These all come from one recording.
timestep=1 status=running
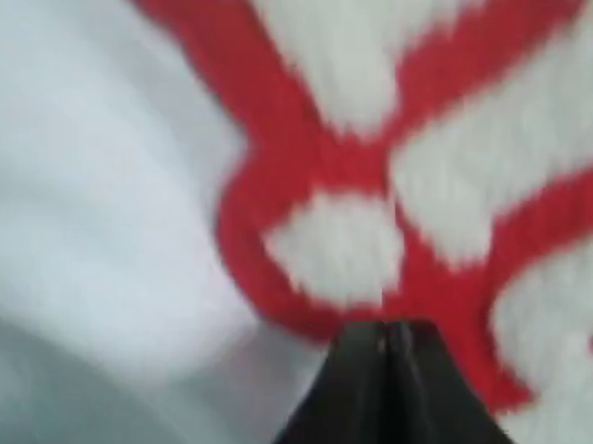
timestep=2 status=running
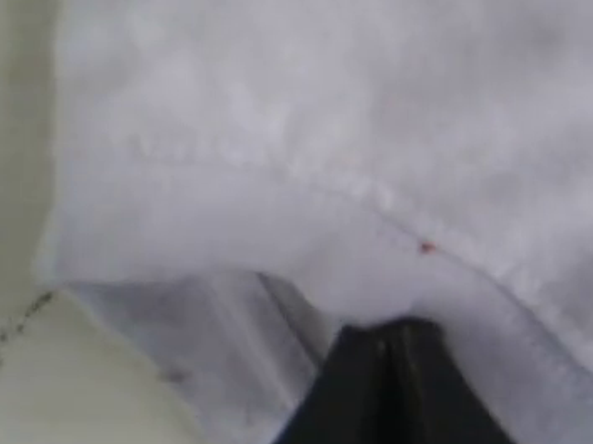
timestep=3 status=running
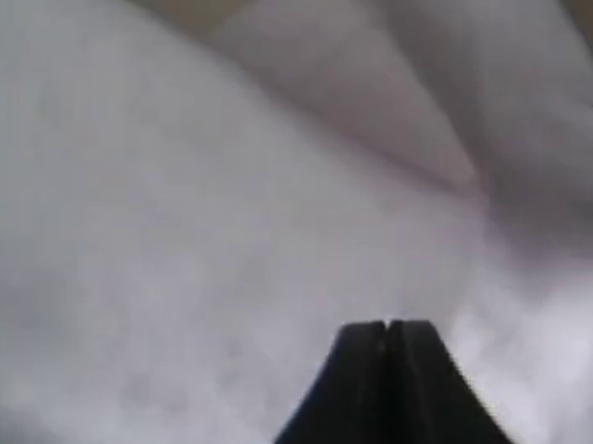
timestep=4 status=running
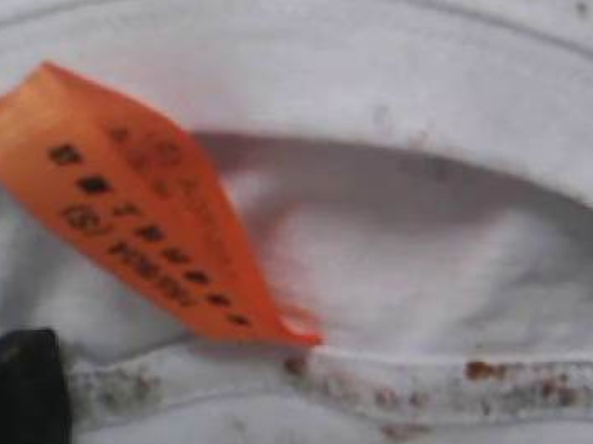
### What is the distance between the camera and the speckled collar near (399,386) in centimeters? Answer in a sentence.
The range from the camera to the speckled collar near (399,386) is 12.0 cm.

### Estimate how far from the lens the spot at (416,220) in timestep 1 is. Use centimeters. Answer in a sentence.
From where the picture was taken, the spot at (416,220) in timestep 1 is about 13.3 cm away.

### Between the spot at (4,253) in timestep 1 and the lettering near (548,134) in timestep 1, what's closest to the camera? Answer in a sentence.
Of the lettering near (548,134) in timestep 1 and the spot at (4,253) in timestep 1, the one nearer the lens is the lettering near (548,134) in timestep 1.

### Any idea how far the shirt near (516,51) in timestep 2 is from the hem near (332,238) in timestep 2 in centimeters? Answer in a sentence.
A straight line from the shirt near (516,51) in timestep 2 to the hem near (332,238) in timestep 2 would be 3.8 cm long.

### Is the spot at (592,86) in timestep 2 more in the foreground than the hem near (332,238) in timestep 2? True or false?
True

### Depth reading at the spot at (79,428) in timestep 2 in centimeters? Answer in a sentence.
The spot at (79,428) in timestep 2 is at a depth of 15.7 cm.

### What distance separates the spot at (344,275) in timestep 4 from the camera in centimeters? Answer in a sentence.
In camera coordinates, the spot at (344,275) in timestep 4 has a depth of 11.6 cm.

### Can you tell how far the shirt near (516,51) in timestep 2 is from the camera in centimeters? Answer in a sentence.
Relative to the camera, the shirt near (516,51) in timestep 2 sits at a depth of 10.0 cm.

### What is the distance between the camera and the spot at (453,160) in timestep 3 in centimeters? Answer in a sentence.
The depth of the spot at (453,160) in timestep 3 is 17.7 cm.

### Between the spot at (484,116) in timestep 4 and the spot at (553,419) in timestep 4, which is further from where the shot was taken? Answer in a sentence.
Depth comparison of the spot at (553,419) in timestep 4 and the spot at (484,116) in timestep 4: the farther is the spot at (553,419) in timestep 4.

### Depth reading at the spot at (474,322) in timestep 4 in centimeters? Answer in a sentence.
The spot at (474,322) in timestep 4 is at a depth of 11.7 cm.

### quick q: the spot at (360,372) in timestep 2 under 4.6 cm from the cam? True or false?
False

